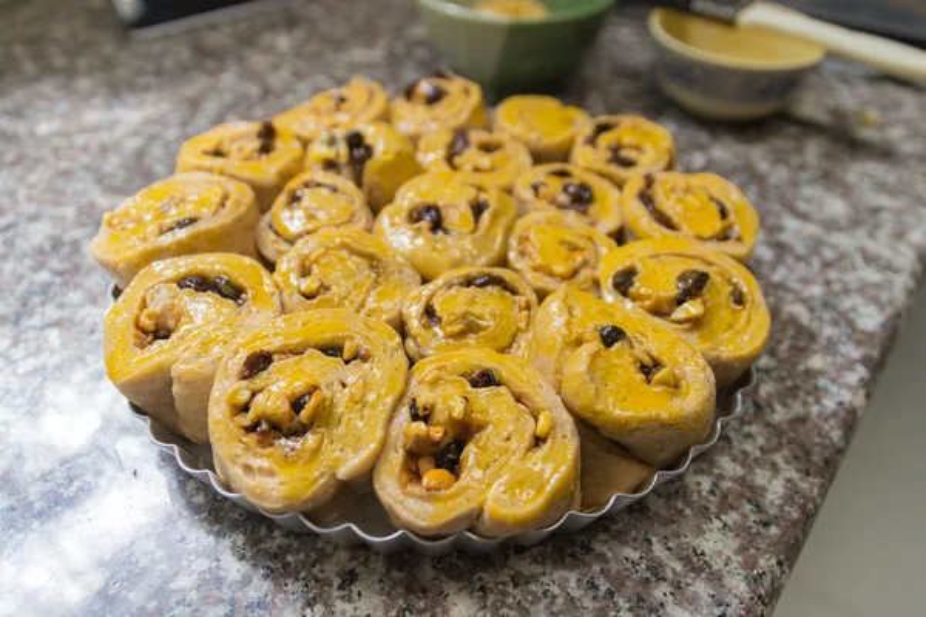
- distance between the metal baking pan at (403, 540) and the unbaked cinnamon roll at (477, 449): 1.6 inches
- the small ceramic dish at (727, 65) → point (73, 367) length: 15.5 inches
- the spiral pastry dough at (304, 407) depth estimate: 15.6 inches
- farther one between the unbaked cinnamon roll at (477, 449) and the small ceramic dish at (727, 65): The small ceramic dish
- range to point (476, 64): 26.0 inches
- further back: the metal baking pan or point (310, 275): Point (310, 275)
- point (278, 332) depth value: 16.5 inches
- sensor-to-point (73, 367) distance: 19.0 inches
